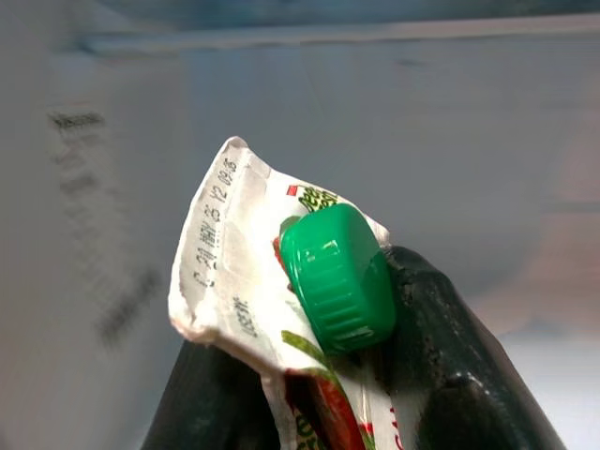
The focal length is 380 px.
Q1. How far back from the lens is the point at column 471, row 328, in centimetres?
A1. Roughly 6.1 cm from the viewpoint.

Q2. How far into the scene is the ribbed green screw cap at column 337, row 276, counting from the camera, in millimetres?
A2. About 67 mm from the camera.

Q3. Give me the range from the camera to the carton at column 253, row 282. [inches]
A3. It's 2.6 in away.

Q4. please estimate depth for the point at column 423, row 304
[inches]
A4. The depth is 2.5 in.

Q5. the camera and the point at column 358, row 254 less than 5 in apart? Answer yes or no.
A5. yes

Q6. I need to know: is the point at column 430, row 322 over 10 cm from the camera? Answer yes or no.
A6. no

